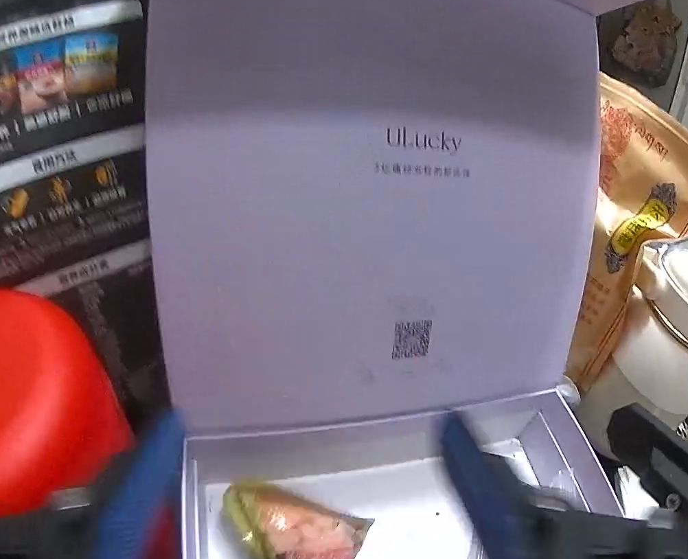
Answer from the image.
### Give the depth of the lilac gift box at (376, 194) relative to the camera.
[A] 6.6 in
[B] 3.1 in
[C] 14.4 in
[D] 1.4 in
A

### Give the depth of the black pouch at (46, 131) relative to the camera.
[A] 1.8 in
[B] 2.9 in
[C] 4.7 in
C

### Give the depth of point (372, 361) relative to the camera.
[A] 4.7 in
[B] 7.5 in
B

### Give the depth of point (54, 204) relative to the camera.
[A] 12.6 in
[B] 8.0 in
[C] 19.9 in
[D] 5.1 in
D

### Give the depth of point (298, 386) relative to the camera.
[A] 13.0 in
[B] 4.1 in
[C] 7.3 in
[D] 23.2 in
C

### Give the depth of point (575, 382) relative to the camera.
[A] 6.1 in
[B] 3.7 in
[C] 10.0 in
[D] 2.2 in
C

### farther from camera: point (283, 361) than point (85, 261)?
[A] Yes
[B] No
A

